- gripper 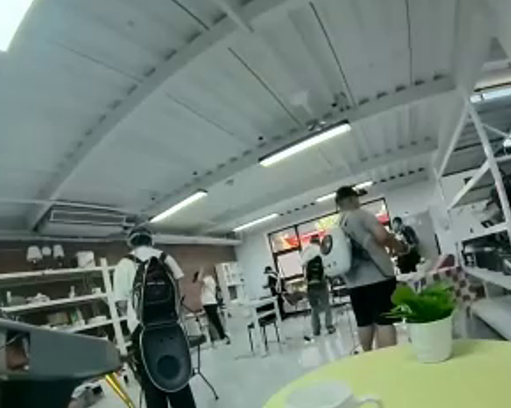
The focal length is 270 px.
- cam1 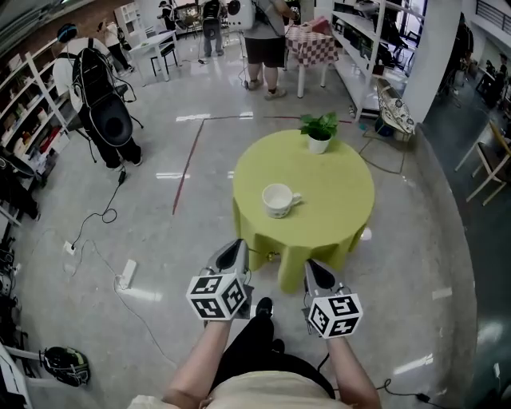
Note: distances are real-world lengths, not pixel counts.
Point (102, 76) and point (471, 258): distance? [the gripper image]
3.72 metres

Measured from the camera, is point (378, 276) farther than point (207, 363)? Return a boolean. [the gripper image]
false

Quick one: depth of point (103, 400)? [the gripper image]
2.39 metres

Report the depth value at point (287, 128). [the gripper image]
3.33 metres

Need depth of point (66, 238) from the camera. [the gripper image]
3.92 metres

